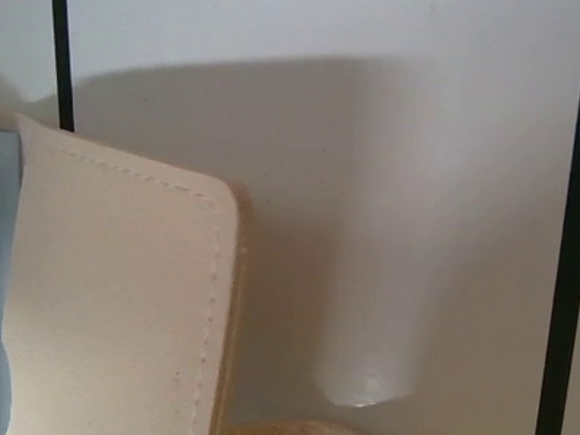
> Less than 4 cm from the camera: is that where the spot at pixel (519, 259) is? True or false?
False
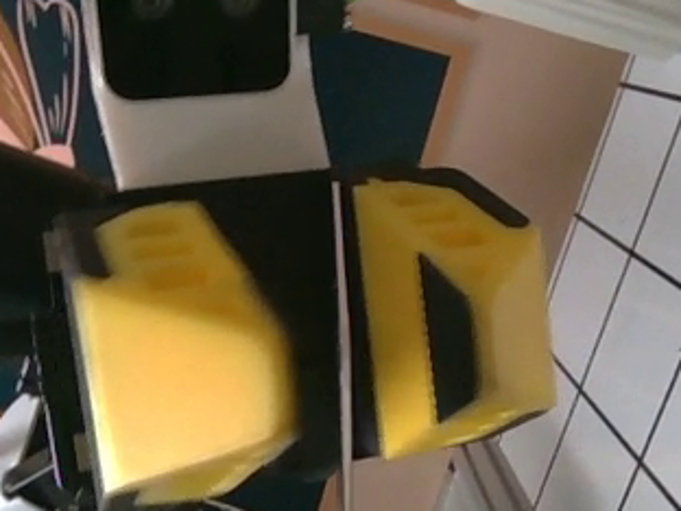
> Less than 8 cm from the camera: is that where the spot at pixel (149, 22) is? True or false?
False
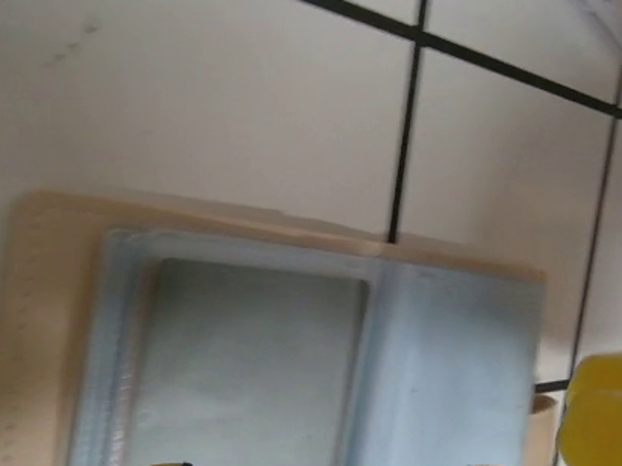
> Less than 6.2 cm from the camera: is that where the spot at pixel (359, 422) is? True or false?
False
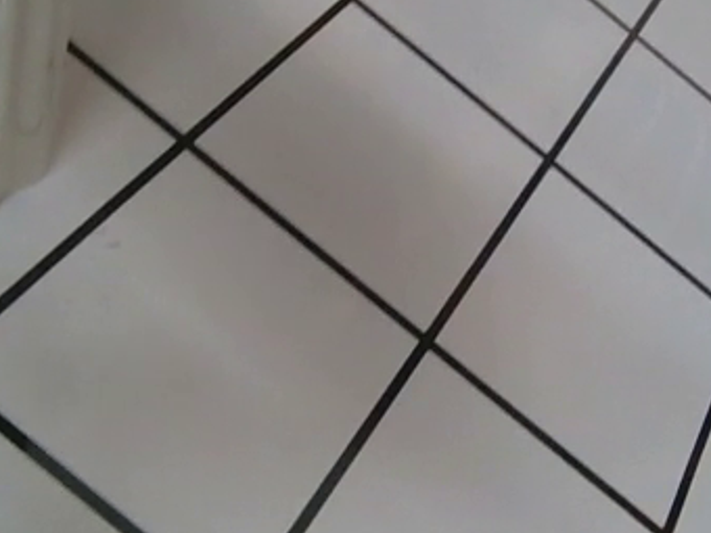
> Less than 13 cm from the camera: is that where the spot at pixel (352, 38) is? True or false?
False
